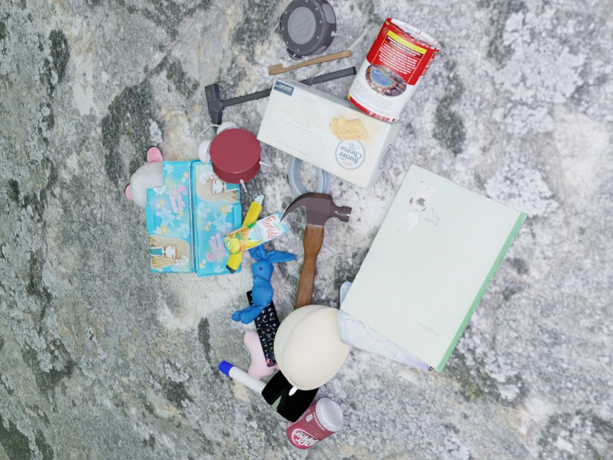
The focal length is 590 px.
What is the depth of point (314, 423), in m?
1.061
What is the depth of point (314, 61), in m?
0.956
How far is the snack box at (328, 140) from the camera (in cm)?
92.1
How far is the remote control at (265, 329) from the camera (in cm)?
112.1
